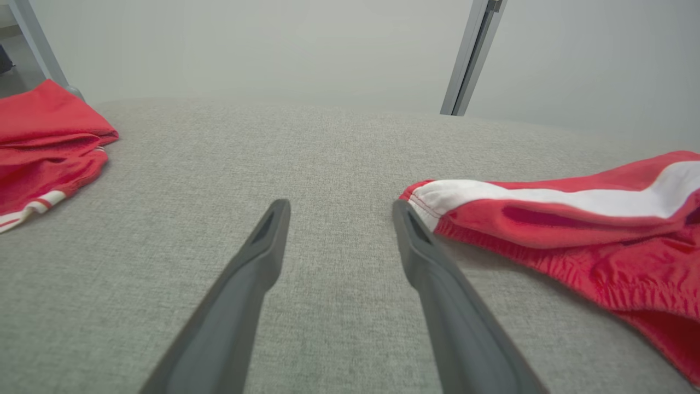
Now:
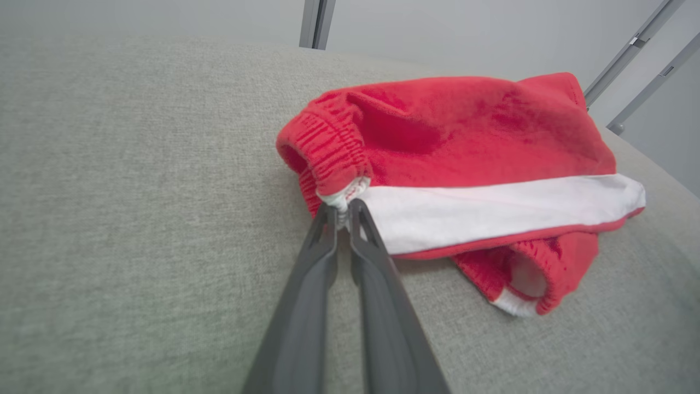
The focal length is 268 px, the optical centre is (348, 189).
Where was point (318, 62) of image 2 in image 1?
[485, 134]
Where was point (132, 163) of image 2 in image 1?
[378, 215]
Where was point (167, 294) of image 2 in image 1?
[422, 314]
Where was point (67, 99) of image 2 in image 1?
[326, 164]
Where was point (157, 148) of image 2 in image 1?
[390, 205]
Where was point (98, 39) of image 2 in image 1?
[327, 118]
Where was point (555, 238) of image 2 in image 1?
out of view
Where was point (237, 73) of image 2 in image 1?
[425, 146]
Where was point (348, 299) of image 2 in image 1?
[555, 352]
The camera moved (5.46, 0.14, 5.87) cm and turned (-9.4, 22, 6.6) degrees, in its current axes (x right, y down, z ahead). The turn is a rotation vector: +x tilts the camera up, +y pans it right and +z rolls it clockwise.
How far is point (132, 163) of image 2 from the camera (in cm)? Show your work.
Same point in image 1: (378, 215)
Lens distortion: small
Without the rotation = (378, 215) rotated by (9.4, -22, -6.6) degrees = (273, 173)
Disparity in x = 273 - 132 = 141 px
Pixels from centre = 273 - 348 = -75 px
Depth = (focal length × move right - pixels from centre × move ahead) / disparity = (268 × 5.46 - (-75) × 5.87) / 141 = (1463.28 - (-440.25)) / 141 = 1903.53 / 141 = 13.5 cm
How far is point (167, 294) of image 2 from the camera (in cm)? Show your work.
Same point in image 1: (422, 314)
Lens distortion: small
Without the rotation = (422, 314) rotated by (9.4, -22, -6.6) degrees = (326, 257)
Disparity in x = 326 - 167 = 159 px
Pixels from centre = 326 - 348 = -22 px
Depth = (focal length × move right - pixels from centre × move ahead) / disparity = (268 × 5.46 - (-22) × 5.87) / 159 = (1463.28 - (-129.14)) / 159 = 1592.42 / 159 = 10.0 cm
